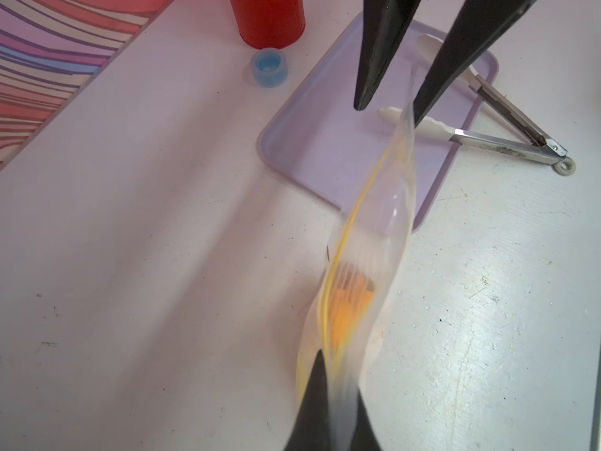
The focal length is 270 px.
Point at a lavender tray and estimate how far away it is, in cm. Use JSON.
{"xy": [321, 143], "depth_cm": 34.3}
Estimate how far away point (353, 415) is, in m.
0.066
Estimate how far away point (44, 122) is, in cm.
37.1
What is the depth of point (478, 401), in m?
0.242
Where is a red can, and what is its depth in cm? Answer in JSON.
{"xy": [269, 11], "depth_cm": 37.0}
